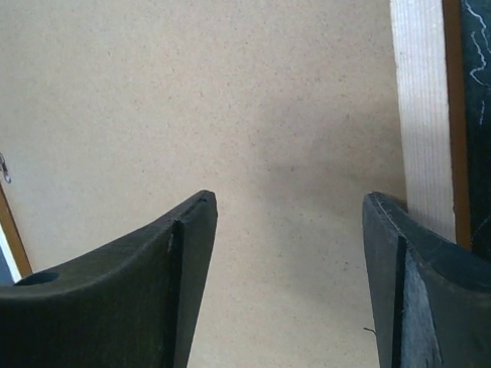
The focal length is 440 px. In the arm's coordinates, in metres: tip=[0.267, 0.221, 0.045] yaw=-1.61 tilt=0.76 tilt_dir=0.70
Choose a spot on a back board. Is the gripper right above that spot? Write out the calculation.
Back board: at (183, 53)
Going straight down, the gripper lands at: (321, 177)
Gap right in the picture ≈ -0.067 m
Gap up in the picture ≈ 0.042 m
Picture right, in the arm's axes = (cos(yaw), sin(yaw)) = (cos(-1.61), sin(-1.61)) = (-0.039, -0.999)
Picture up, in the arm's axes = (-sin(yaw), cos(yaw)) = (0.999, -0.039)
Move = gap right × picture right + gap up × picture up = -0.067 × (-0.039, -0.999) + 0.042 × (0.999, -0.039) = (0.045, 0.065) m
Target = tip + move = (0.267, 0.221) + (0.045, 0.065) = (0.312, 0.286) m
Distance to move = √(0.045² + 0.065²) = 0.079 m
Lined up (within 0.02 m)? 0.079 ≥ 0.02, so no
